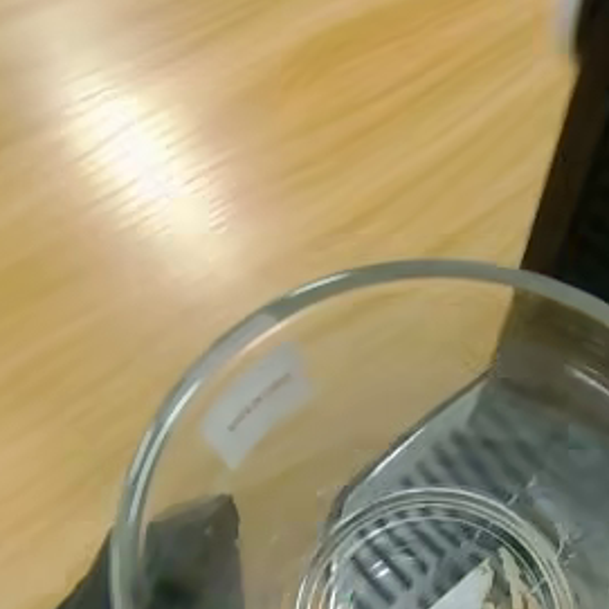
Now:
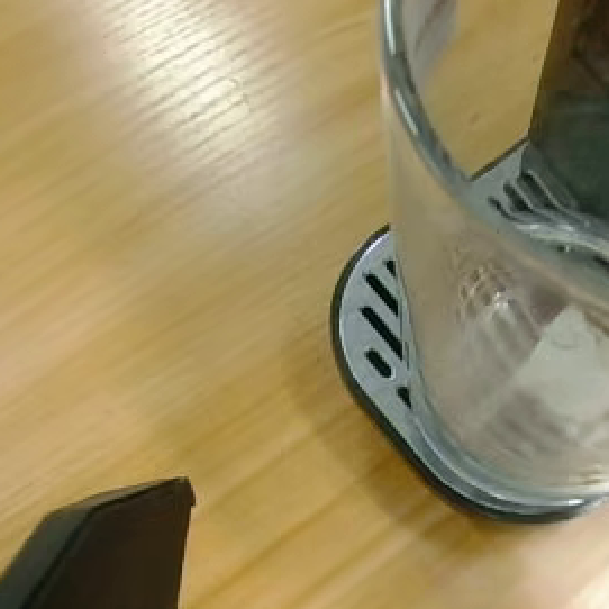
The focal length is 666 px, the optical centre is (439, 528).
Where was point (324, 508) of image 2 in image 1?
out of view
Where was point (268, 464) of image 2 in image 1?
out of view
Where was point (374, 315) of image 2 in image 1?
[354, 558]
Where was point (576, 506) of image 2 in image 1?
out of view
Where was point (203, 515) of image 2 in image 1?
out of view
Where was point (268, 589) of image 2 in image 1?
out of view
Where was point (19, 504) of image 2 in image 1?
out of view
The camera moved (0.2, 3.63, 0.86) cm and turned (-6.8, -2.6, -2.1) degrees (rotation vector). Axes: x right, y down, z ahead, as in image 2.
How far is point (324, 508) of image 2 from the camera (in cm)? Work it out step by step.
Same point in image 1: out of view, so can't triangulate
Depth ≈ 16.9 cm
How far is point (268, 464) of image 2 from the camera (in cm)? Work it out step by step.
Same point in image 1: out of view, so can't triangulate
Depth ≈ 17.0 cm
